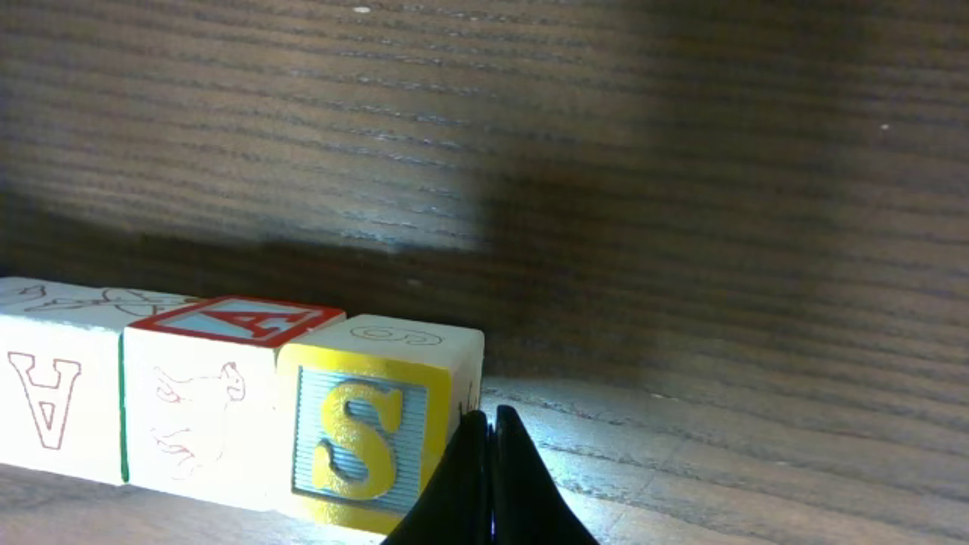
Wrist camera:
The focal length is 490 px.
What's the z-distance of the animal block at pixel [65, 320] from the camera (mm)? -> About 91 mm.
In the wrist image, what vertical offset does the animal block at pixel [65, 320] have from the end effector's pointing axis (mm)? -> 25 mm up.
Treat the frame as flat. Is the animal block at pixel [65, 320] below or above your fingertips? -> Above.
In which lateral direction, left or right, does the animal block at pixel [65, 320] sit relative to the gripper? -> Left.
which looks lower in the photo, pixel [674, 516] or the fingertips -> Pixel [674, 516].
